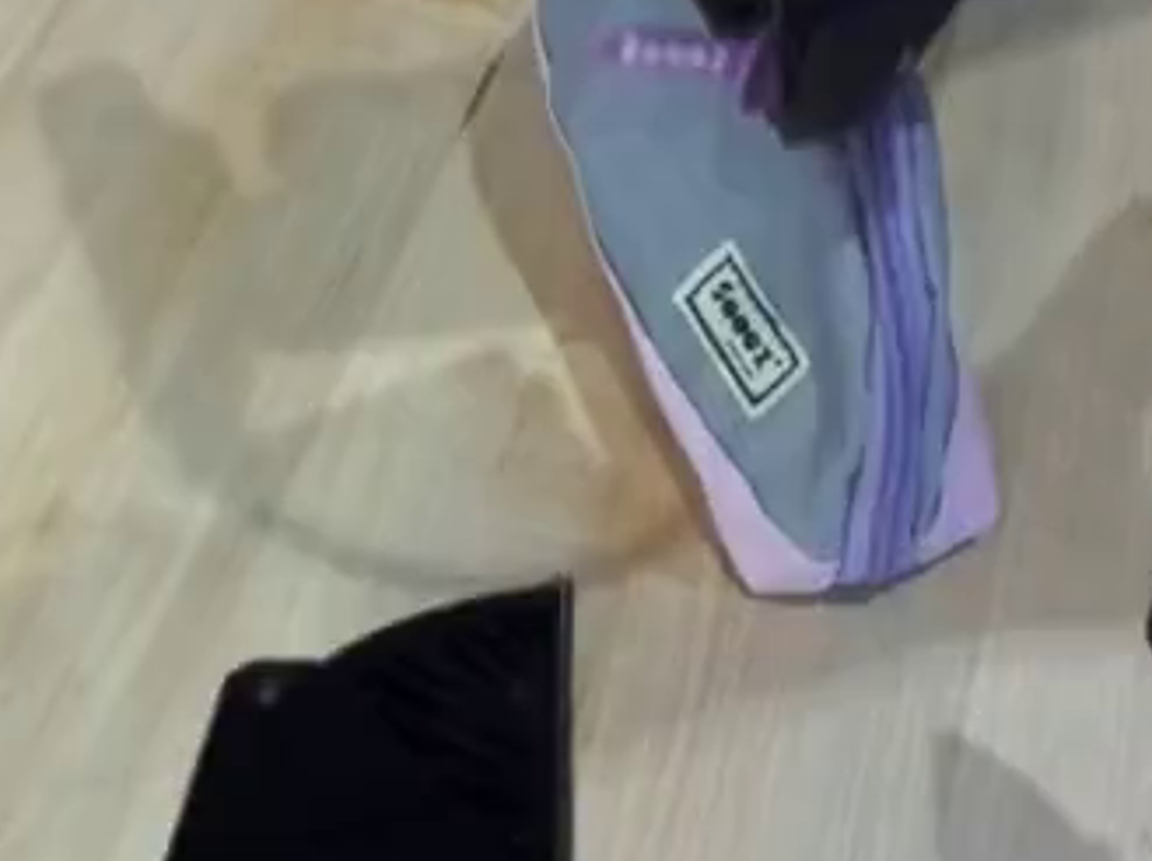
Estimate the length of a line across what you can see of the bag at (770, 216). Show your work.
Real size: about 8.4 cm
Opposite edges: (608, 272), (936, 159)
Size in pixels = sqrt((936 - 608)^2 + (272 - 159)^2) = 347 px
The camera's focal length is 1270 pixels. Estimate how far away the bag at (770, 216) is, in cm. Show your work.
Distance = focal length * real size / size in pixels = 1270 * 8.4 / 347 = 30.7 cm
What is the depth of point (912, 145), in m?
0.273
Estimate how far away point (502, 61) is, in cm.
39.9
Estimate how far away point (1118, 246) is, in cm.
37.8
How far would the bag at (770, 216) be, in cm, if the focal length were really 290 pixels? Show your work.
Distance = focal length * real size / size in pixels = 290 * 8.4 / 347 = 7.0 cm
